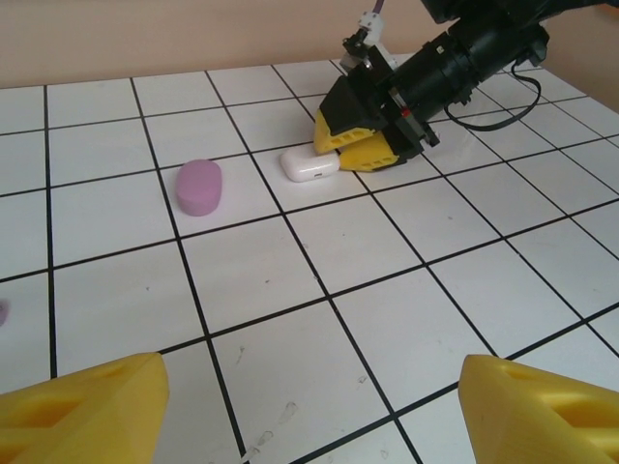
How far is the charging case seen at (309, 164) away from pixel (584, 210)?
It comes to 12.5 inches.

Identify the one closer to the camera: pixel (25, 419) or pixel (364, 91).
Should be pixel (25, 419).

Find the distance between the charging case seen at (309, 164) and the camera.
The camera is 15.6 inches from the charging case seen at (309, 164).

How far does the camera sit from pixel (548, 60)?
Estimated at 29.0 inches.

